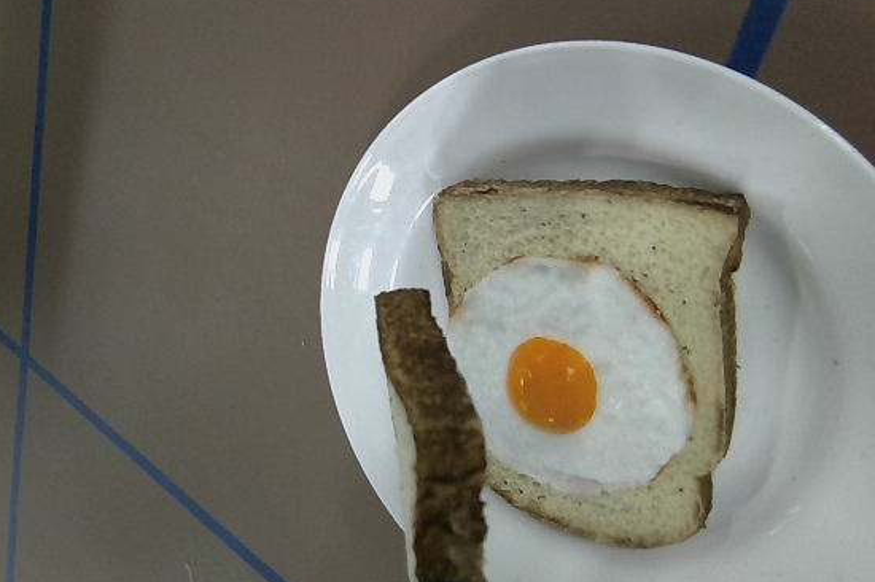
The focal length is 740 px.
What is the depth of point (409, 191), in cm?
29.4
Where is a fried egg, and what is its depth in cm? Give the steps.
Position in the image: (565, 353)
Edge pixels: (530, 257), (617, 488)
Size in pixels = √((617 - 530)² + (488 - 257)²) = 247 px
Physical size ≈ 8.8 cm
Distance = focal length · physical size / size in pixels = 740 · 8.8 / 247 = 26.4 cm
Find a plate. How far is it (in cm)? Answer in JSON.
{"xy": [562, 110], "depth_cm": 25.1}
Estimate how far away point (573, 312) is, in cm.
25.7
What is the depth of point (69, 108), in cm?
46.9
